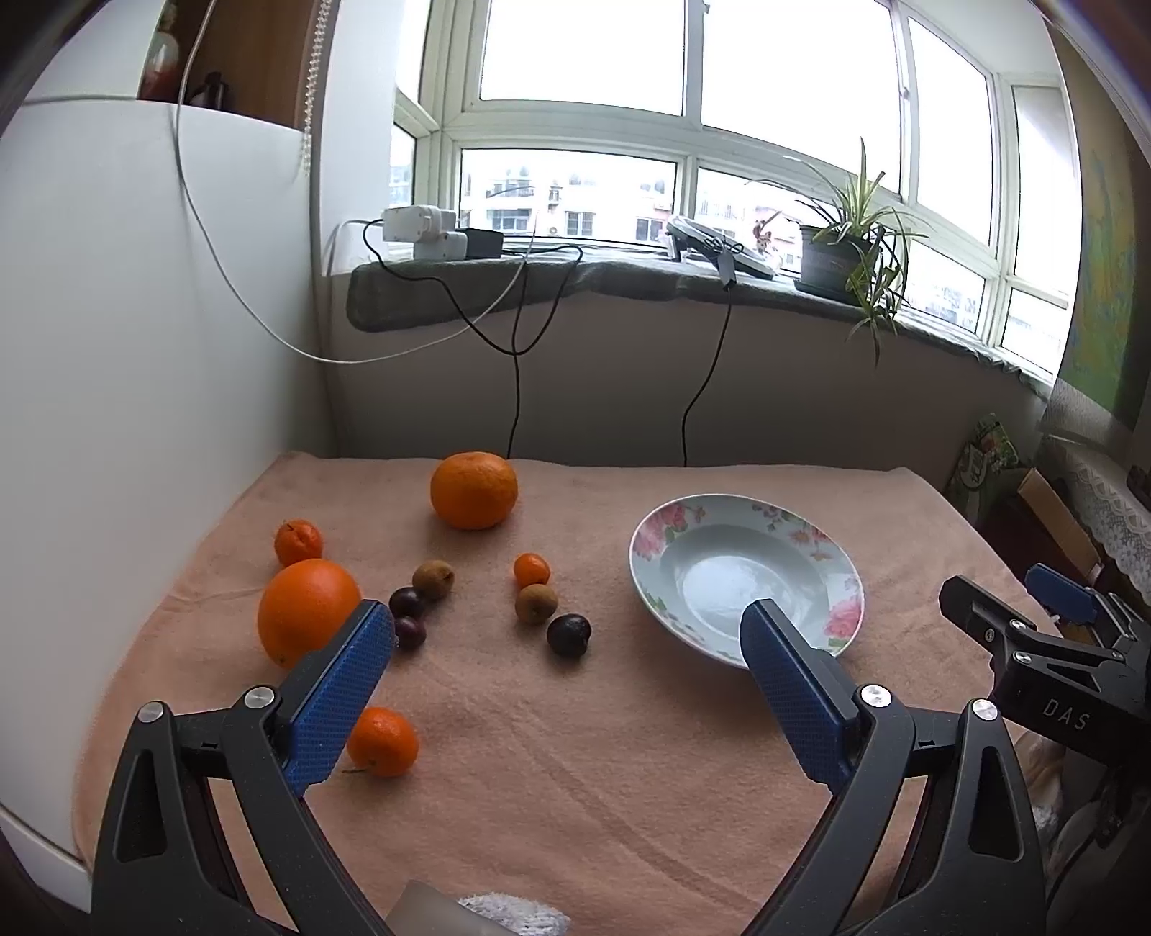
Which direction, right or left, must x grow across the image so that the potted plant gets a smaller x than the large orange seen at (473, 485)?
left
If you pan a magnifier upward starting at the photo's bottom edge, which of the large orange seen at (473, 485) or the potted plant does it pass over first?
the large orange
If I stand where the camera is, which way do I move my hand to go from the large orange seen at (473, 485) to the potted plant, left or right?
right
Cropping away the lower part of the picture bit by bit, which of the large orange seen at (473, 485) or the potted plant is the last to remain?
the potted plant
